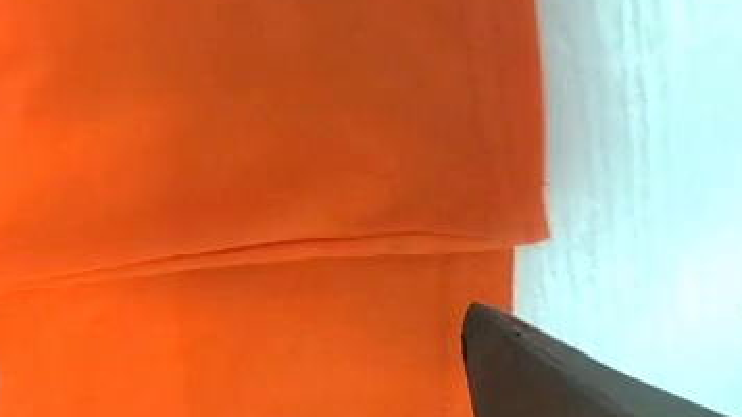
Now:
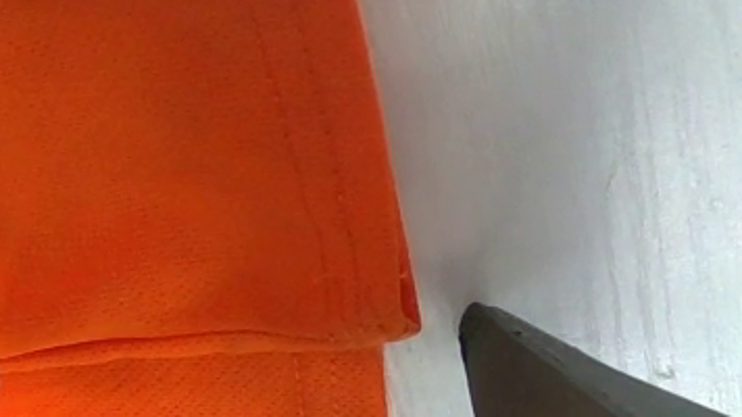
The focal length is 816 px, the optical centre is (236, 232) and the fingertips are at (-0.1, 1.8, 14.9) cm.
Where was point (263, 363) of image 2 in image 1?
[419, 263]
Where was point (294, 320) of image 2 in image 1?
[453, 223]
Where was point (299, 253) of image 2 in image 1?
[468, 168]
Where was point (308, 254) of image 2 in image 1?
[476, 169]
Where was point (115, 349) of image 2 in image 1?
[303, 247]
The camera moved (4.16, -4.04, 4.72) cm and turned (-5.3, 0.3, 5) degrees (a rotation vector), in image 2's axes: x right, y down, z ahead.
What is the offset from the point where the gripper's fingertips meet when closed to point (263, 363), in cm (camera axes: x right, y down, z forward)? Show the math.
Match in image 1: (419, 263)
Lens distortion: small
Without the rotation = (419, 263) rotated by (5.3, -0.3, -5) degrees = (414, 172)
Shift in y = 172 - 363 = -191 px
Pixels from centre = 172 - 232 = -60 px
Depth = (focal length · move down - pixels from centre · move ahead) / shift = (816 · (-4.04) - (-60) · 4.72) / (-191) = (-3296.64 - (-283.2)) / (-191) = -3013.44 / (-191) = 15.8 cm
Right of the camera = (x - centre x) · depth / focal length = (263 - 236) · 15.8 / 816 = 0.5 cm
Down from the camera = (y - centre y) · depth / focal length = (363 - 232) · 15.8 / 816 = 2.5 cm
From the fingertips = (right, down, depth) - fingertips = (0.5, 2.5, 15.8) - (-0.1, 1.8, 14.9) = (0.6, 0.7, 0.9) cm
Between the fingers? maybe
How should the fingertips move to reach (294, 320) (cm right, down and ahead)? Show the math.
Match in image 1: (453, 223)
Lens distortion: small
Without the rotation = (453, 223) rotated by (5.3, -0.3, -5) degrees = (445, 129)
Shift in y = 129 - 320 = -191 px
Pixels from centre = 129 - 232 = -103 px
Depth = (focal length · move down - pixels from centre · move ahead) / shift = (816 · (-4.04) - (-103) · 4.72) / (-191) = (-3296.64 - (-486.16)) / (-191) = -2810.48 / (-191) = 14.7 cm
Right of the camera = (x - centre x) · depth / focal length = (294 - 236) · 14.7 / 816 = 1.0 cm
Down from the camera = (y - centre y) · depth / focal length = (320 - 232) · 14.7 / 816 = 1.6 cm
From the fingertips = (right, down, depth) - fingertips = (1.0, 1.6, 14.7) - (-0.1, 1.8, 14.9) = (1.1, -0.2, -0.2) cm
Between the fingers? yes
